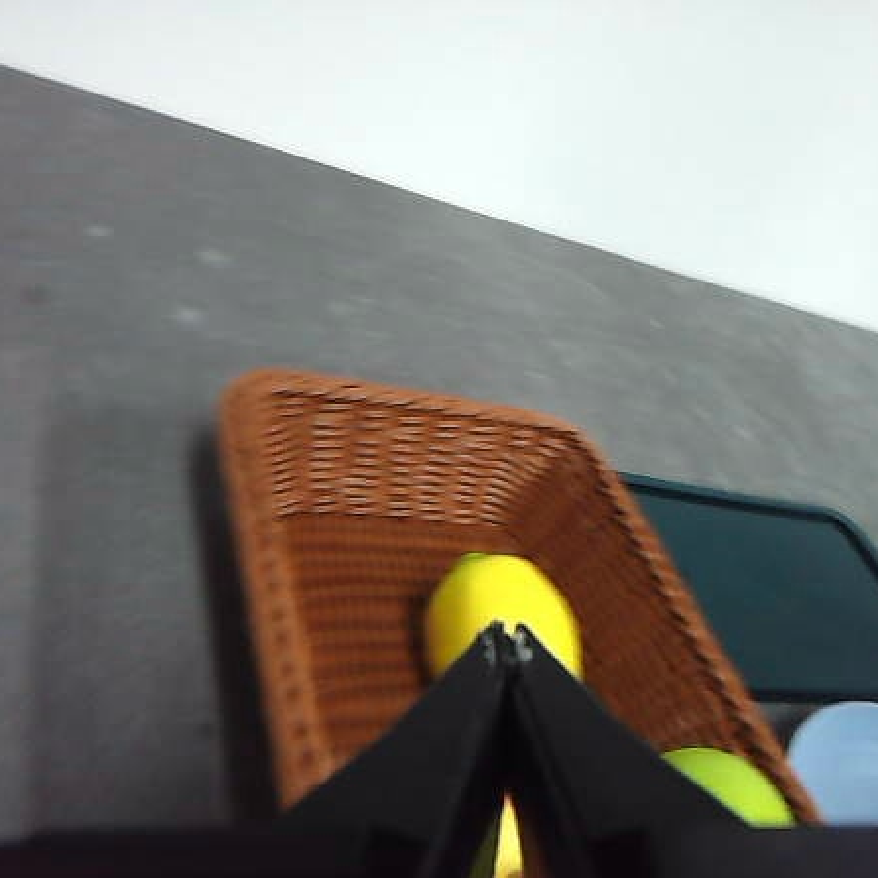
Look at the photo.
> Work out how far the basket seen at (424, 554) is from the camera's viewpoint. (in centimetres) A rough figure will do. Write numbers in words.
forty-two centimetres
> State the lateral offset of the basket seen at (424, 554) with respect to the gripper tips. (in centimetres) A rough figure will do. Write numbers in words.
left four centimetres
